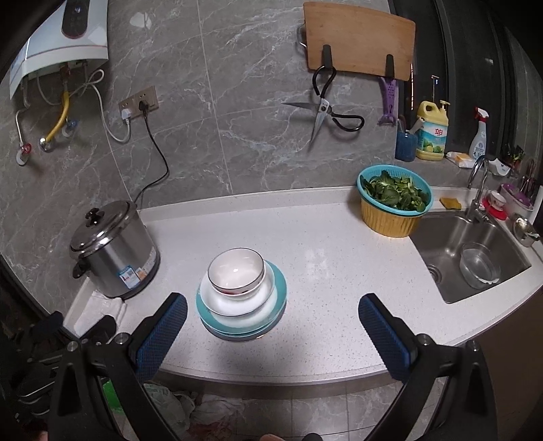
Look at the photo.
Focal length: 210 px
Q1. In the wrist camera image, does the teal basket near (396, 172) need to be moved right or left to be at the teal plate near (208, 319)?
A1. left

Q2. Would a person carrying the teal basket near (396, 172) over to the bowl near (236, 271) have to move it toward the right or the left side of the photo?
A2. left

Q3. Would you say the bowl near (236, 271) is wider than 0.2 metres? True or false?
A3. False

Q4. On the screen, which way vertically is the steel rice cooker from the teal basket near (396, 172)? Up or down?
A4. down

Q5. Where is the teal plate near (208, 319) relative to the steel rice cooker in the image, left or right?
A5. right

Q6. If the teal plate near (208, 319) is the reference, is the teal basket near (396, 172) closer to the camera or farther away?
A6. farther

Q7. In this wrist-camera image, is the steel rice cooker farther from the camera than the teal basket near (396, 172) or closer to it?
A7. closer

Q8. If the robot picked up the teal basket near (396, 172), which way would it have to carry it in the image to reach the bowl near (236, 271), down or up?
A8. down

